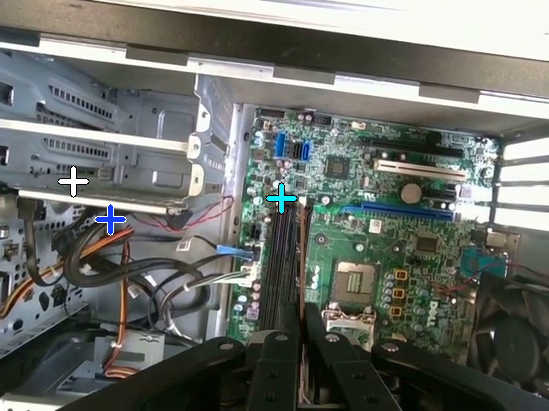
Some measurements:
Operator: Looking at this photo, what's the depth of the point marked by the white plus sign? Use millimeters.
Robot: approximately 275 millimetres
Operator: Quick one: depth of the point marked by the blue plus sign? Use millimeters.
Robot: approximately 242 millimetres
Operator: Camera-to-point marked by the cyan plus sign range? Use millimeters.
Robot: approximately 314 millimetres
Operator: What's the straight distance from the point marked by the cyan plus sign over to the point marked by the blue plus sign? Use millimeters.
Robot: approximately 145 millimetres
